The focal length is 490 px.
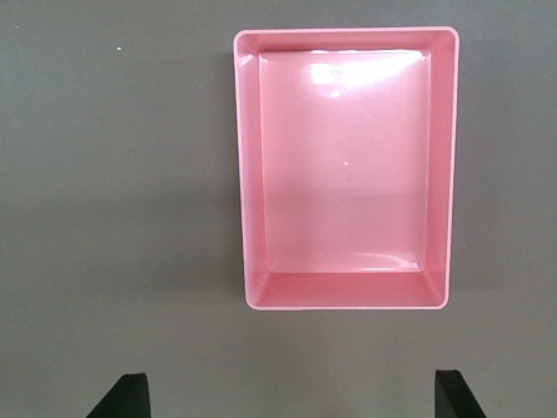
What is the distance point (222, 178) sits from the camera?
659 millimetres

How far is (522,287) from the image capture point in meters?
0.642

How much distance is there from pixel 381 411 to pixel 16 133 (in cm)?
64.4

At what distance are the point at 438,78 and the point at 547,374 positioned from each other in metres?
0.456

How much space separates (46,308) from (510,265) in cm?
66.2

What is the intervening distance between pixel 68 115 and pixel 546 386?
0.769 metres

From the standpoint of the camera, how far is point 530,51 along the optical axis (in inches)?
22.58

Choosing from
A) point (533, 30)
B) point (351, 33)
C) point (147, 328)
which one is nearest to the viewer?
point (351, 33)

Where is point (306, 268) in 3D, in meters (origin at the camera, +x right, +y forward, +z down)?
(0.039, 0.675, 0.083)

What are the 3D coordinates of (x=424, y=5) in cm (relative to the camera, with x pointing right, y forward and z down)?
(18.1, 57.8, -25.1)

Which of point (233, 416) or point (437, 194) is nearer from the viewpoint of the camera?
point (437, 194)

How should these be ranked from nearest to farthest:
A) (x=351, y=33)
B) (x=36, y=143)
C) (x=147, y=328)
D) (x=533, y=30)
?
1. (x=351, y=33)
2. (x=533, y=30)
3. (x=36, y=143)
4. (x=147, y=328)

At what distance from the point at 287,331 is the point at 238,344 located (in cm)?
7.5

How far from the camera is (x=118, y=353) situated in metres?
0.738

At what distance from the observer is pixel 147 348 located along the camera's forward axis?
2.398 feet

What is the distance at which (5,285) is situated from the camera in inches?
28.92

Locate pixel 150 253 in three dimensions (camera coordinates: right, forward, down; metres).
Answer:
(-0.176, 0.696, 0.062)

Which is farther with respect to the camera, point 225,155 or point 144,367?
point 144,367

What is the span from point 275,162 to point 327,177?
71mm

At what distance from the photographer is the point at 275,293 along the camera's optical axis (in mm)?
621

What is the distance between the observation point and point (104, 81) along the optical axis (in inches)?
25.57

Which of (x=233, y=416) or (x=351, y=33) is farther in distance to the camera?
(x=233, y=416)

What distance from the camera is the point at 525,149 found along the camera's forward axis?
0.600 metres
